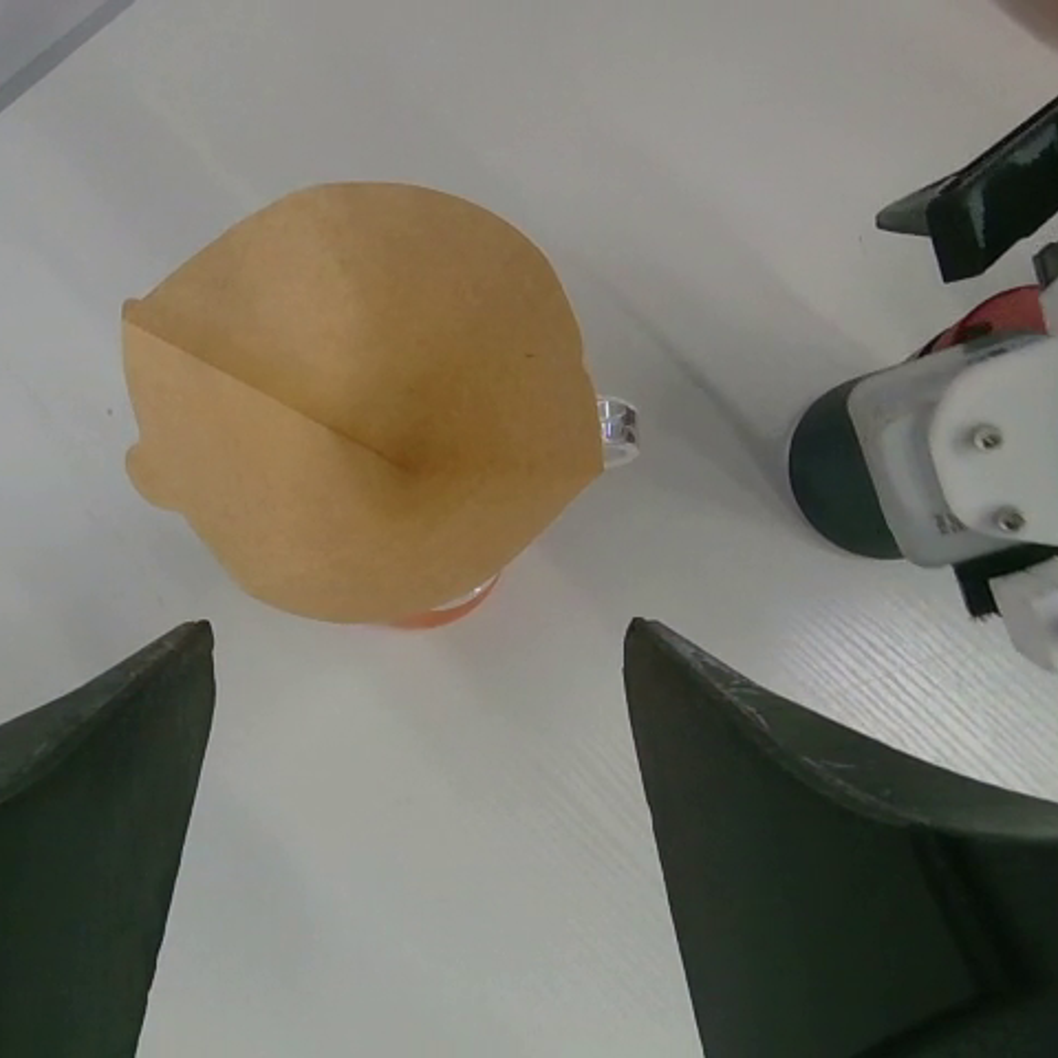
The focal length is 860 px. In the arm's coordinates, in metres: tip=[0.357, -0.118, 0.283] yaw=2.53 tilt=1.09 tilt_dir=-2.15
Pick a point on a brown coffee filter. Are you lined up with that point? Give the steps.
Brown coffee filter: at (360, 386)
Where the gripper would land if lowered vertically: (466, 685)
Offset right in the image ≈ -0.024 m
Offset up in the image ≈ 0.082 m
Image right, in the arm's axes = (cos(yaw), sin(yaw)) = (cos(2.53), sin(2.53)) = (-0.819, 0.574)
Image up, in the arm's axes = (-sin(yaw), cos(yaw)) = (-0.574, -0.819)
Move = offset right · image right + offset up · image up = -0.024 · (-0.819, 0.574) + 0.082 · (-0.574, -0.819) = (-0.027, -0.081) m
Target = tip + move = (0.357, -0.118) + (-0.027, -0.081) = (0.330, -0.199) m
Distance to move = √((-0.027)² + (-0.081)²) = 0.085 m
Lined up (within 0.02 m)? 0.085 ≥ 0.02, so no
